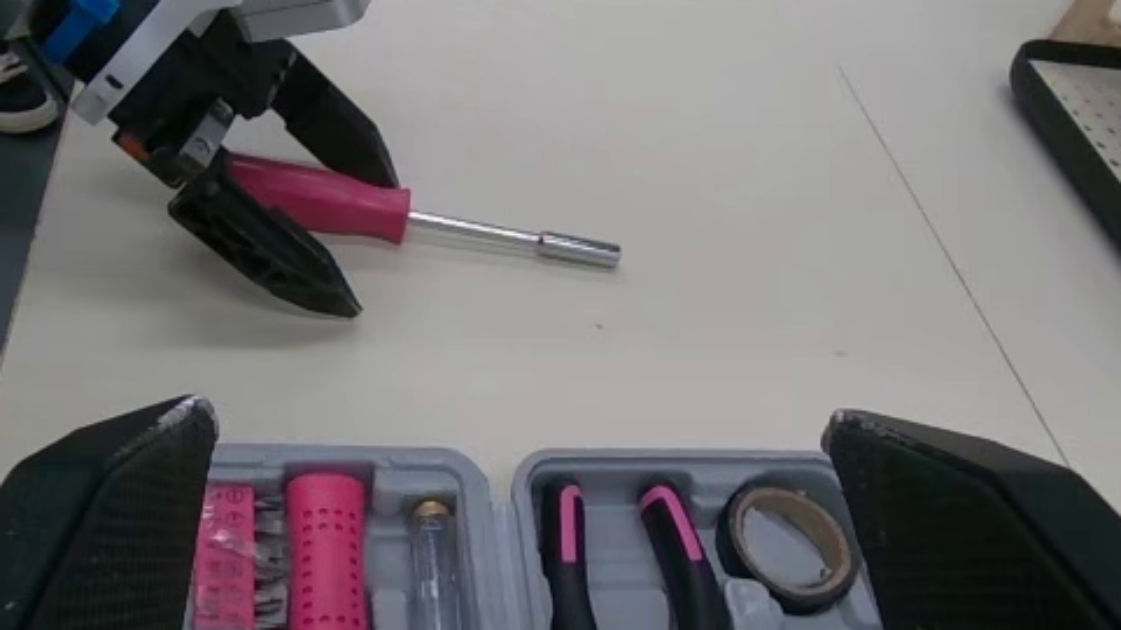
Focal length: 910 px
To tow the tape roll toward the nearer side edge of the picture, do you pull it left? no
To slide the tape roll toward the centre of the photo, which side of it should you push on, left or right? right
